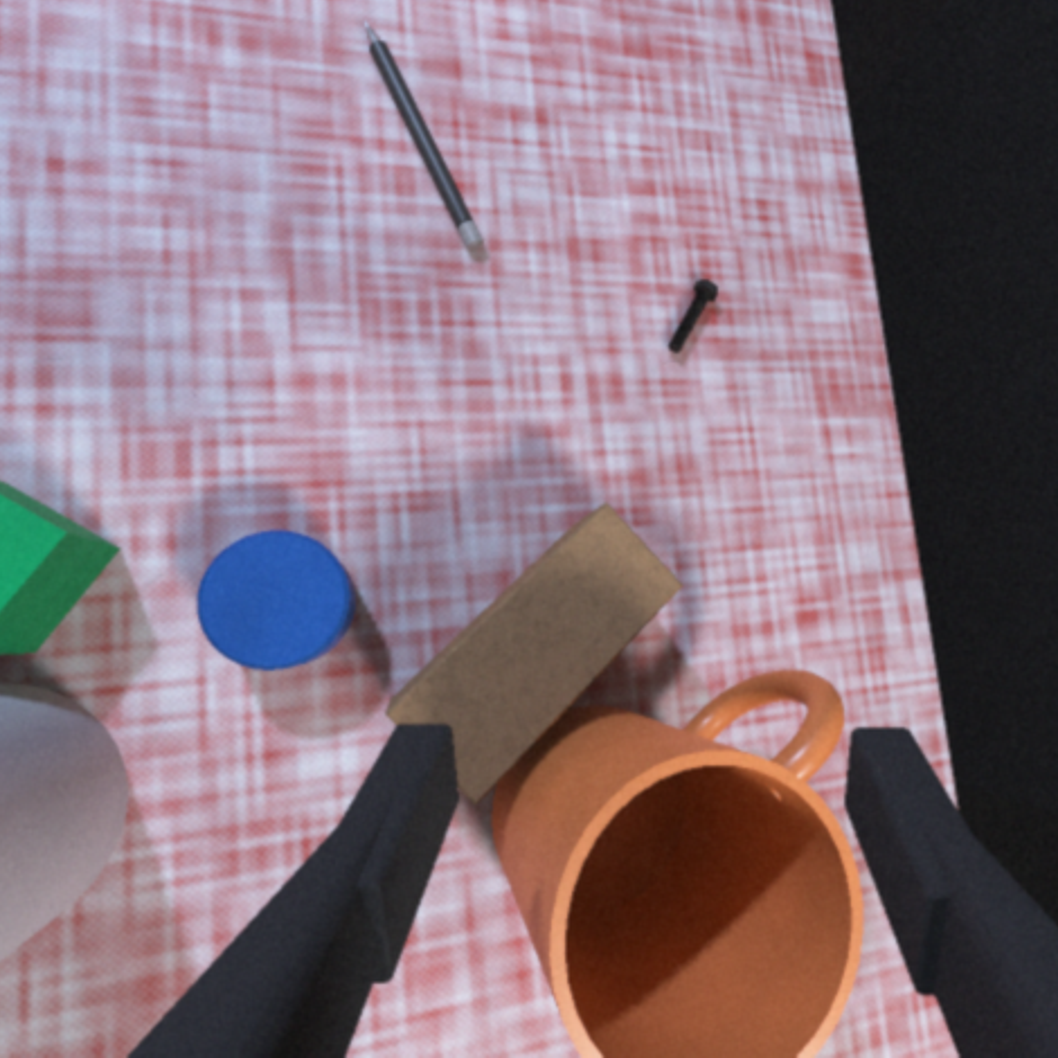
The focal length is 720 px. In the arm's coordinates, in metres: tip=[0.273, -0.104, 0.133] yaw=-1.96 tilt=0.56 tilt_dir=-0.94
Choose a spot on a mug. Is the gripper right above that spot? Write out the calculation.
Mug: at (685, 879)
Spot straight below the gripper: (553, 713)
Error right in the image ≈ 0.051 m
Error up in the image ≈ -0.058 m
Image right, in the arm's axes = (cos(yaw), sin(yaw)) = (cos(-1.96), sin(-1.96)) = (-0.379, -0.925)
Image up, in the arm's axes = (-sin(yaw), cos(yaw)) = (0.925, -0.379)
Move = error right × image right + error up × image up = 0.051 × (-0.379, -0.925) + (-0.058) × (0.925, -0.379) = (-0.073, -0.025) m
Target = tip + move = (0.273, -0.104) + (-0.073, -0.025) = (0.200, -0.129) m
Length of the move = √((-0.073)² + (-0.025)²) = 0.077 m
Lined up (within 0.02 m)? 0.077 ≥ 0.02, so no
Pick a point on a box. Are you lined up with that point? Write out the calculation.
Box: at (539, 647)
Spot straight below the gripper: (553, 713)
Error right in the image ≈ -0.005 m
Error up in the image ≈ 0.018 m
Image right, in the arm's axes = (cos(yaw), sin(yaw)) = (cos(-1.96), sin(-1.96)) = (-0.379, -0.925)
Image up, in the arm's axes = (-sin(yaw), cos(yaw)) = (0.925, -0.379)
Move = error right × image right + error up × image up = -0.005 × (-0.379, -0.925) + 0.018 × (0.925, -0.379) = (0.019, -0.002) m
Target = tip + move = (0.273, -0.104) + (0.019, -0.002) = (0.292, -0.106) m
Length of the move = √(0.019² + (-0.002)²) = 0.019 m
Lined up (within 0.02 m)? 0.019 < 0.02, so yes
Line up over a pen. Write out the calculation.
Pen: at (424, 140)
Spot straight below the gripper: (553, 713)
Error right in the image ≈ -0.047 m
Error up in the image ≈ 0.207 m
Image right, in the arm's axes = (cos(yaw), sin(yaw)) = (cos(-1.96), sin(-1.96)) = (-0.379, -0.925)
Image up, in the arm's axes = (-sin(yaw), cos(yaw)) = (0.925, -0.379)
Move = error right × image right + error up × image up = -0.047 × (-0.379, -0.925) + 0.207 × (0.925, -0.379) = (0.209, -0.035) m
Target = tip + move = (0.273, -0.104) + (0.209, -0.035) = (0.482, -0.139) m
Length of the move = √(0.209² + (-0.035)²) = 0.212 m
Lined up already (within 0.02 m)? 0.212 ≥ 0.02, so no
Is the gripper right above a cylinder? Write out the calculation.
Cylinder: at (275, 602)
Spot straight below the gripper: (553, 713)
Error right in the image ≈ -0.081 m
Error up in the image ≈ 0.032 m
Image right, in the arm's axes = (cos(yaw), sin(yaw)) = (cos(-1.96), sin(-1.96)) = (-0.379, -0.925)
Image up, in the arm's axes = (-sin(yaw), cos(yaw)) = (0.925, -0.379)
Move = error right × image right + error up × image up = -0.081 × (-0.379, -0.925) + 0.032 × (0.925, -0.379) = (0.060, 0.063) m
Target = tip + move = (0.273, -0.104) + (0.060, 0.063) = (0.333, -0.041) m
Length of the move = √(0.060² + 0.063²) = 0.087 m
Lined up (within 0.02 m)? 0.087 ≥ 0.02, so no
